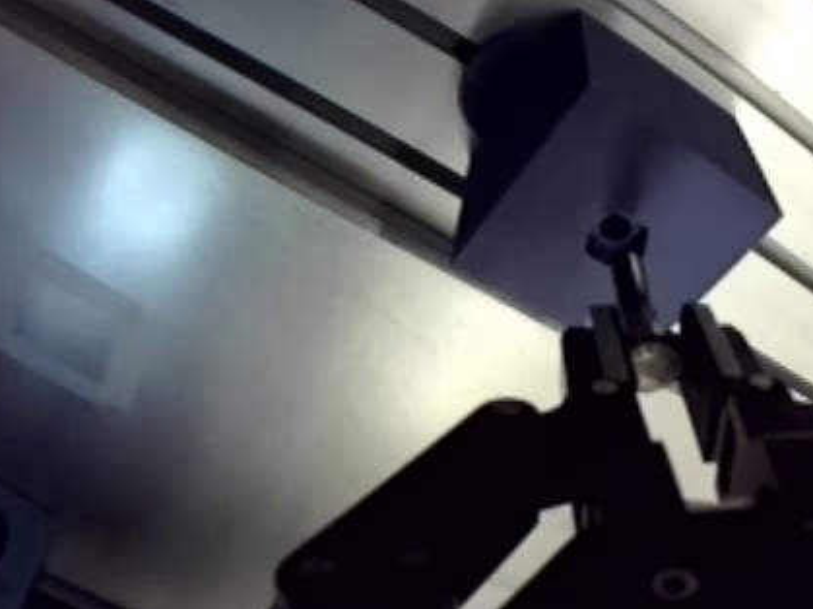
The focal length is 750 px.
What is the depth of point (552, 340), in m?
0.328
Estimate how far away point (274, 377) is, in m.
0.349
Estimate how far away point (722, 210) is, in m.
0.217
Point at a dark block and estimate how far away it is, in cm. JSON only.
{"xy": [606, 140], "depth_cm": 20.6}
